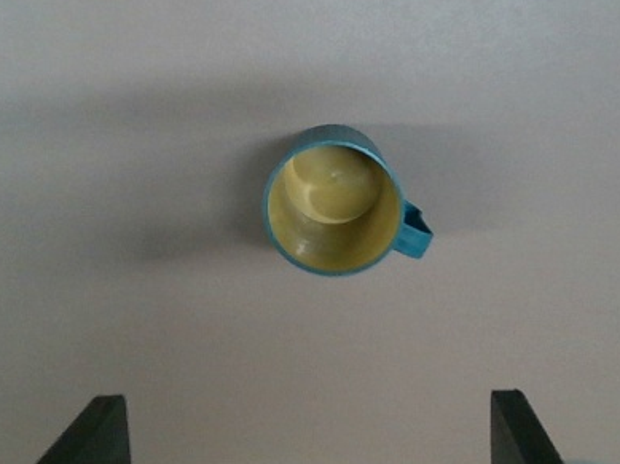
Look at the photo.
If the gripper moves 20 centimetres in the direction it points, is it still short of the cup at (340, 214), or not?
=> Yep.
